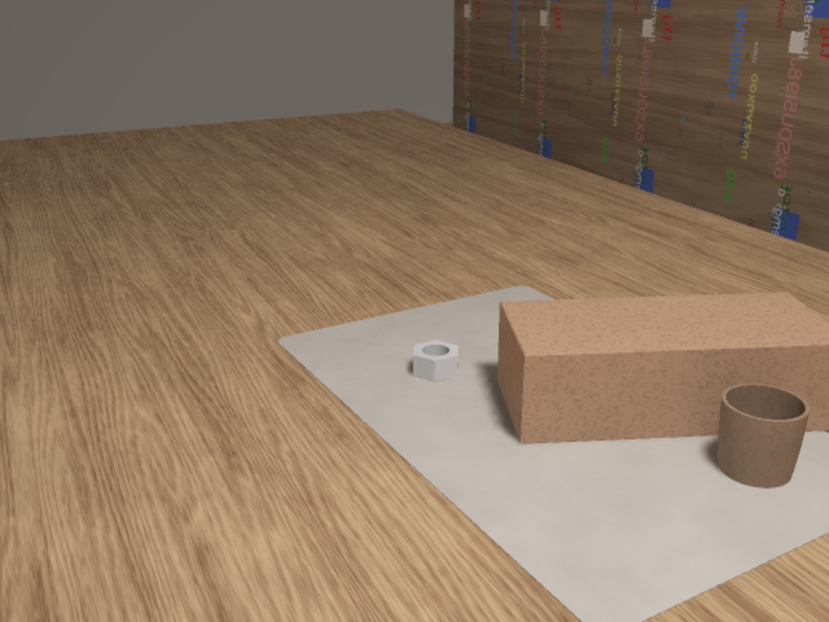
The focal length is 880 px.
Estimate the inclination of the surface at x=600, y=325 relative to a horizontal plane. 0°.
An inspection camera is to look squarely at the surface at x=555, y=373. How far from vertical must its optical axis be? 90°.
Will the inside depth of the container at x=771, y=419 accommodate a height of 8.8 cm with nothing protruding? No.
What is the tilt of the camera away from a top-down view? 68°.
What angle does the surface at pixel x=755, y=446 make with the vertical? 3°.
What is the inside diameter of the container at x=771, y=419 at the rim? 4.3 cm.
